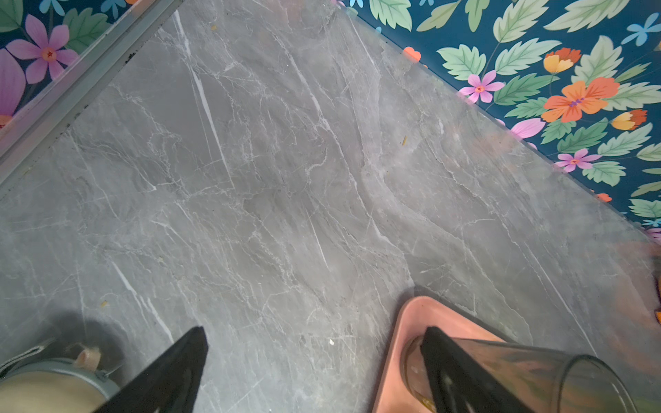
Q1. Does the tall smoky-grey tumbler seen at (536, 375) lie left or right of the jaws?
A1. Right

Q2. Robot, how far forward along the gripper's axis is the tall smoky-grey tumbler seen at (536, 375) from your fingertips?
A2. 0.8 in

